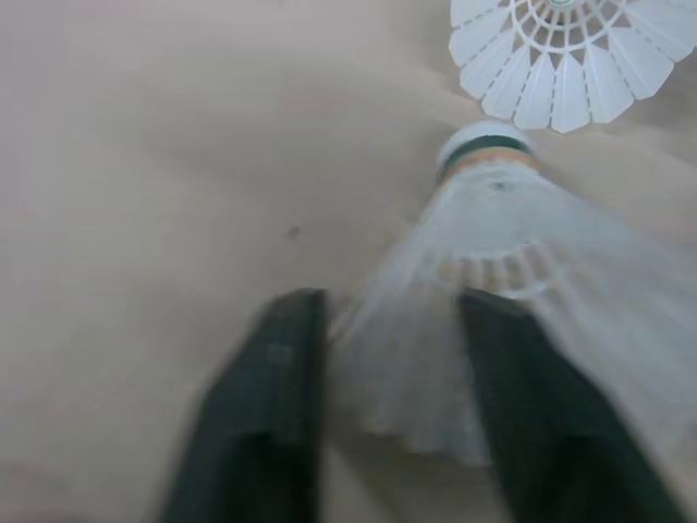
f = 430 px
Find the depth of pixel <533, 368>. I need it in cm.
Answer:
6.7 centimeters
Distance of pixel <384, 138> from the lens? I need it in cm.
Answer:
13.7 centimeters
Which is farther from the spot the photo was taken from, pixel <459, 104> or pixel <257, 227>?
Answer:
pixel <459, 104>
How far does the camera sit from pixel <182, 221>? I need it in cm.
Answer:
11.8 centimeters
